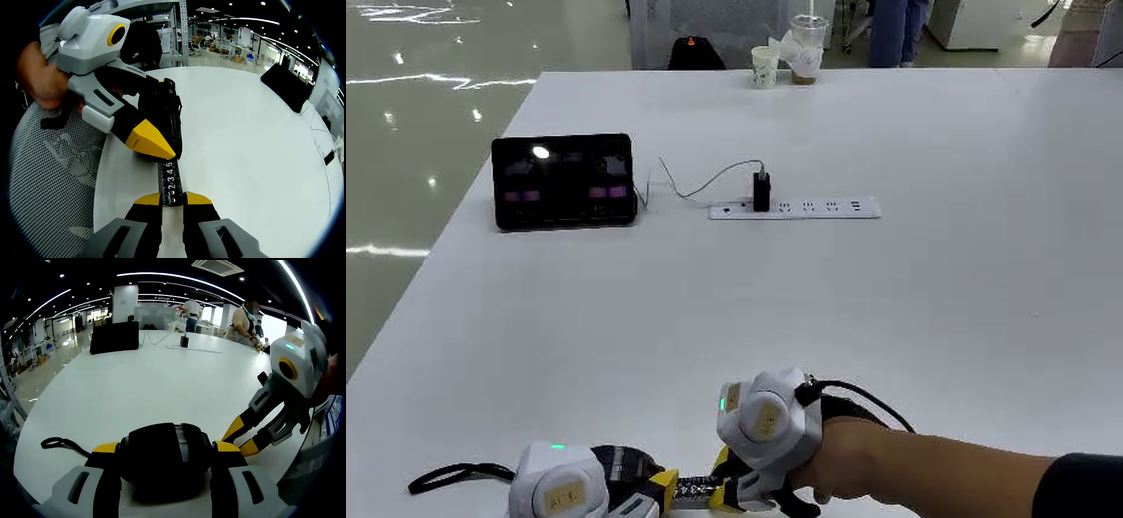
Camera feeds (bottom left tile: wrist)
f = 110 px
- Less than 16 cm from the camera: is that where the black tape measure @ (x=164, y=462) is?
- yes
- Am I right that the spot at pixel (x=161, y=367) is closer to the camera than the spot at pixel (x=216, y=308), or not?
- yes
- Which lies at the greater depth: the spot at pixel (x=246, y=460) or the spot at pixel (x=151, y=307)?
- the spot at pixel (x=151, y=307)
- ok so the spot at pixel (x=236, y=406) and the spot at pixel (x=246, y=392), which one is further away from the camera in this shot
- the spot at pixel (x=246, y=392)
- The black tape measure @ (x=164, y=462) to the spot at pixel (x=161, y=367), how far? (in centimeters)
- 31.3 cm
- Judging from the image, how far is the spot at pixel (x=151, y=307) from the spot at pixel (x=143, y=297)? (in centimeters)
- 568.0 cm
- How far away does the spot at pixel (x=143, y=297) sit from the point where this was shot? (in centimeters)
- 458.2 cm
